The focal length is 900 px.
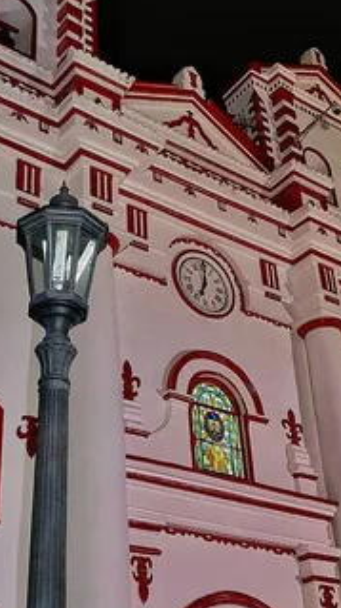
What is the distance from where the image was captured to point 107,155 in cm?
1305

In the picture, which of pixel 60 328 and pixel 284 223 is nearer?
pixel 60 328

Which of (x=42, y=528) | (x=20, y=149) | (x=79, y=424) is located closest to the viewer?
(x=42, y=528)

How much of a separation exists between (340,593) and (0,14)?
34.4 ft

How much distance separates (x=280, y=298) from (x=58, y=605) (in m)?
11.0

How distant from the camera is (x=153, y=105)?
634 inches

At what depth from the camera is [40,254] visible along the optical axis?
5757mm

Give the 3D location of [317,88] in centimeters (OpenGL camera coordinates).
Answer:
(327, 480, -2007)

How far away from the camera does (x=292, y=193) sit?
16560mm

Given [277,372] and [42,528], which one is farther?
[277,372]

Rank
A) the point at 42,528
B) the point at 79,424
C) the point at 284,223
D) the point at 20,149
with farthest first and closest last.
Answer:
the point at 284,223, the point at 20,149, the point at 79,424, the point at 42,528

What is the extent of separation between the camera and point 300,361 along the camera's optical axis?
15.0 m

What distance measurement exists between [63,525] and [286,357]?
10.2m

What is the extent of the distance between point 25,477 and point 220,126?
8.68m

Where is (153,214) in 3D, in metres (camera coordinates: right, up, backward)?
(-0.27, 1.42, -14.24)

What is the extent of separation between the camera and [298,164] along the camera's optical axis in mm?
16660

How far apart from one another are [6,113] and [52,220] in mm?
7600

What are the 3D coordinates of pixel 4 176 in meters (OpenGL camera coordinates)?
(-2.30, 1.77, -12.47)

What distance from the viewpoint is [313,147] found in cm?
1916

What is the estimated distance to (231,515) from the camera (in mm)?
12269

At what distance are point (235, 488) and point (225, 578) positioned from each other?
1219mm

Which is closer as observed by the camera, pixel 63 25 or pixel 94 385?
pixel 94 385

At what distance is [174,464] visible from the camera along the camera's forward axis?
1193 cm
